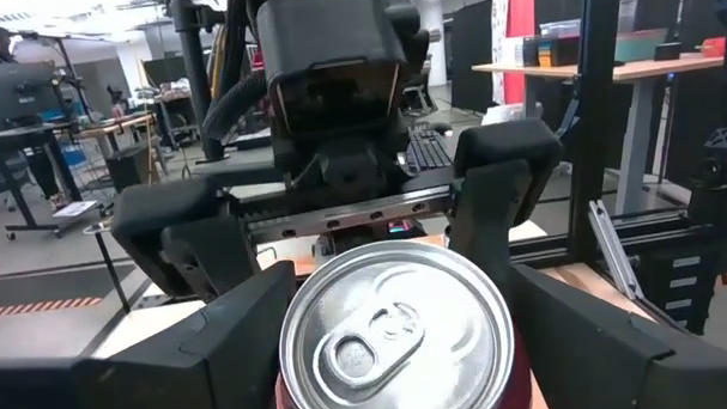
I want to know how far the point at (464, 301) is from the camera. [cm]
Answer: 9.1
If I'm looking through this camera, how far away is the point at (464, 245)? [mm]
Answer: 166
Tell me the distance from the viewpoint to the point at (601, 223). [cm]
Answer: 57.3
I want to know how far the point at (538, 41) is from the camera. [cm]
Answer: 250.6
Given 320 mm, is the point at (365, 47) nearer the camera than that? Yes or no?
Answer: yes
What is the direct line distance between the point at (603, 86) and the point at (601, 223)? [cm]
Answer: 19.7
